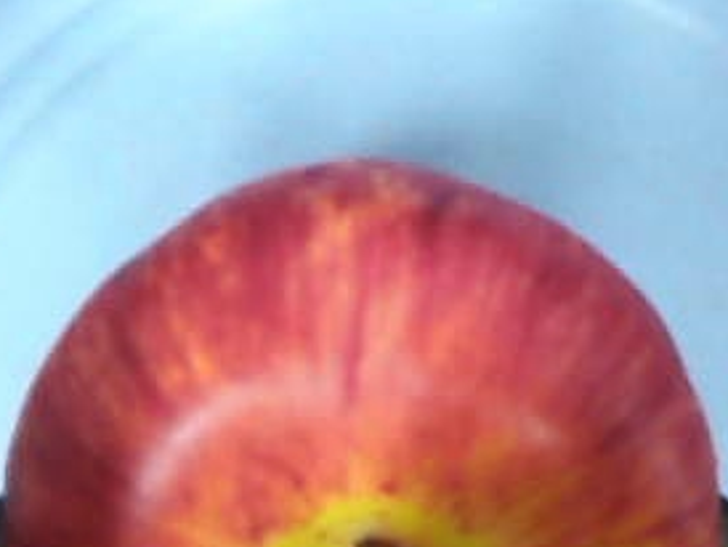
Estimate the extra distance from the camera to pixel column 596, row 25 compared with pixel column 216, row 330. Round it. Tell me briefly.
Approximately 3 in.

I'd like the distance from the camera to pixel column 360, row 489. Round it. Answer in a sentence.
It's 4 in away.

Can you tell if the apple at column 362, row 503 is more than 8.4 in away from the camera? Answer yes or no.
No

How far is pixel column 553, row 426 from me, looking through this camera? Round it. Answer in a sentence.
It's about 4 in away.

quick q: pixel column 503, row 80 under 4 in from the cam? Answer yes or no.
No

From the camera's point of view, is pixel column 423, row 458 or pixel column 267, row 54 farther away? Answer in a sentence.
I'd go with pixel column 267, row 54.

